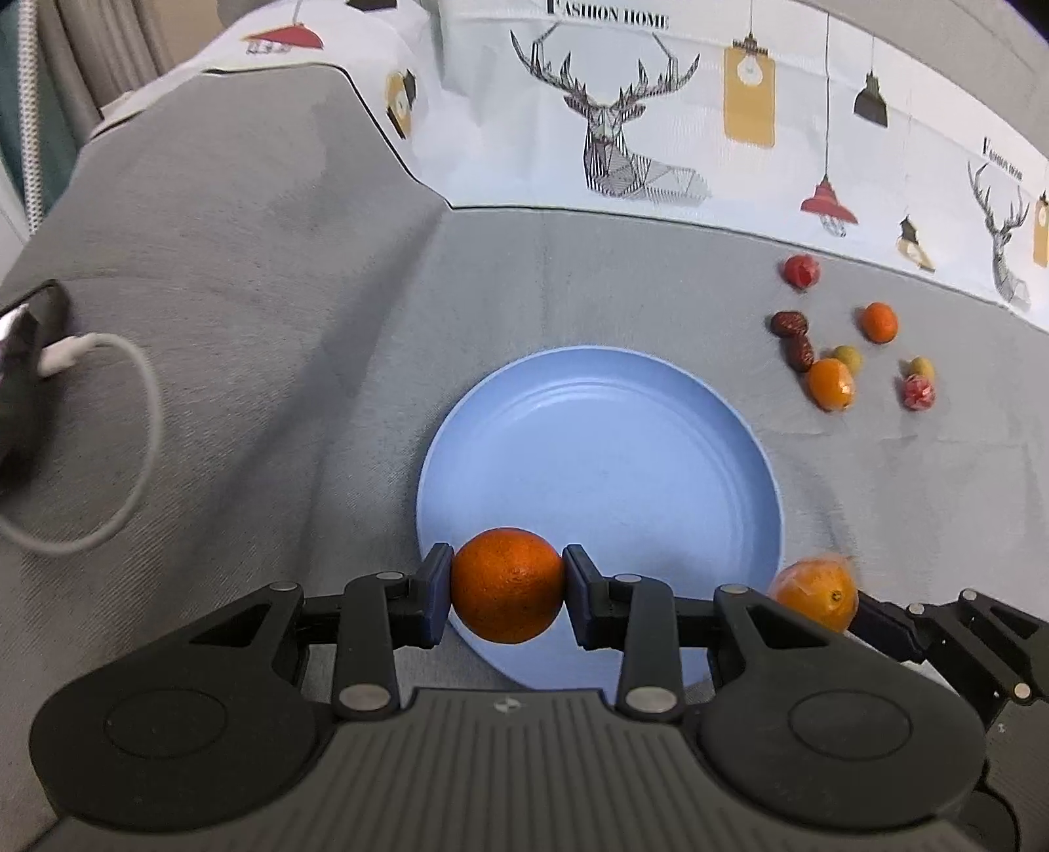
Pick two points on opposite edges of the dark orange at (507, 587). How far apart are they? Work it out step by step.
True size ≈ 3.5 cm
Opposite edges: (507, 527), (507, 644)
Size in the image = 644 - 527 = 117 px
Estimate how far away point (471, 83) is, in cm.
38.5
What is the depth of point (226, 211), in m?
0.171
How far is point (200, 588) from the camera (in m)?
0.137
